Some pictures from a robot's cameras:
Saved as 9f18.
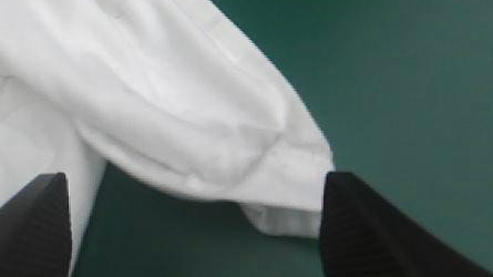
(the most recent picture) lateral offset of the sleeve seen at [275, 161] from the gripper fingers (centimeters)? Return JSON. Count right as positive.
{"right_cm": 3.3}
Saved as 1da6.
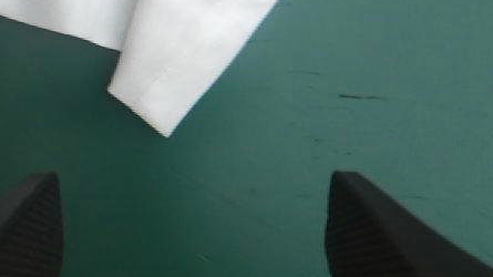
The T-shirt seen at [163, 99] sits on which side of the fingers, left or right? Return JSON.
{"estimate": "left"}
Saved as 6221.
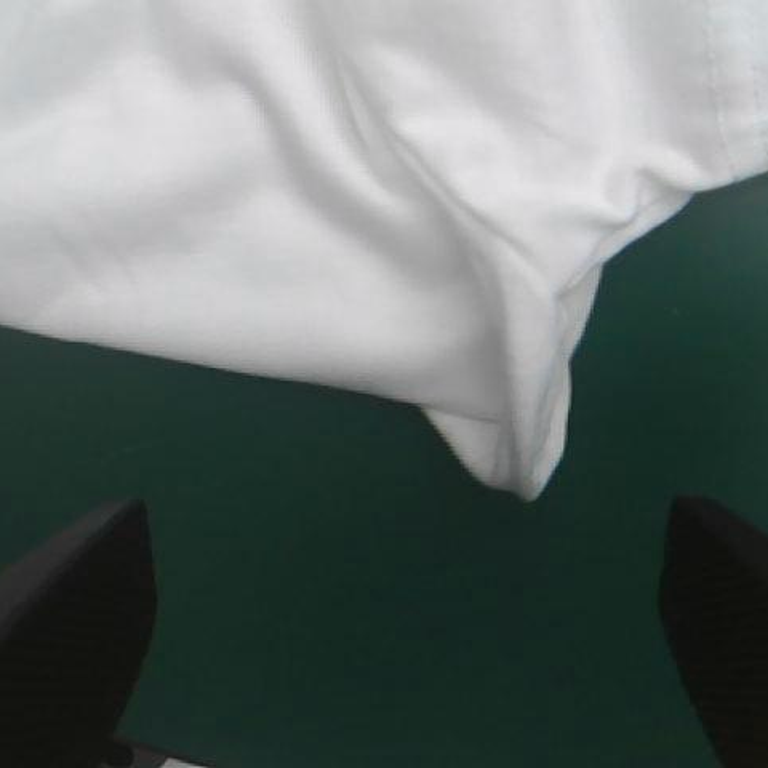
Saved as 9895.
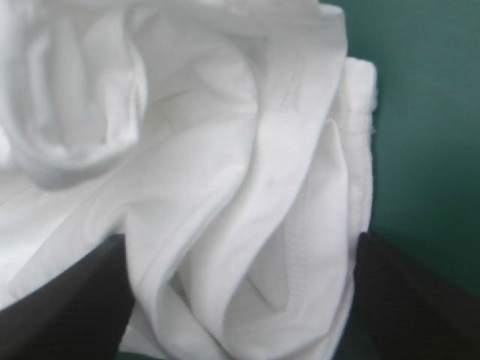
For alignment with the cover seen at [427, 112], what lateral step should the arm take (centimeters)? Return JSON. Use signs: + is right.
{"right_cm": 5.6}
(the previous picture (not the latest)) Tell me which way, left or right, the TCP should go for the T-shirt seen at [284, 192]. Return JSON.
{"estimate": "left"}
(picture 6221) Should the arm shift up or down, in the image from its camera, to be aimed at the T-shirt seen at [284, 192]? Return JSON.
{"estimate": "up"}
